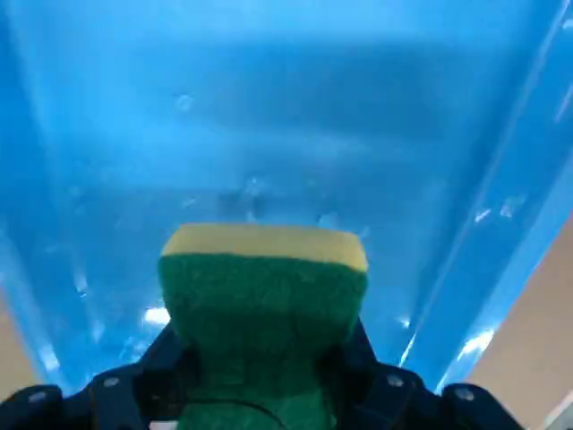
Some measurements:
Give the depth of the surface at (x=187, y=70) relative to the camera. roughly 14.6 centimetres
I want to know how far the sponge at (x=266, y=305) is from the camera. roughly 10.7 centimetres
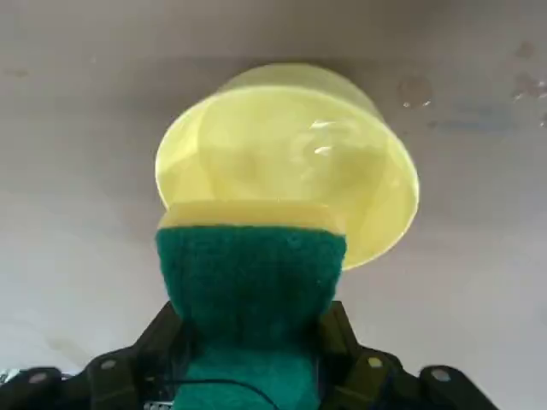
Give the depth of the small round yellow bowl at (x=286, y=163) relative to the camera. roughly 18.1 centimetres
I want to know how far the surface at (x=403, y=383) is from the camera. roughly 9.5 centimetres
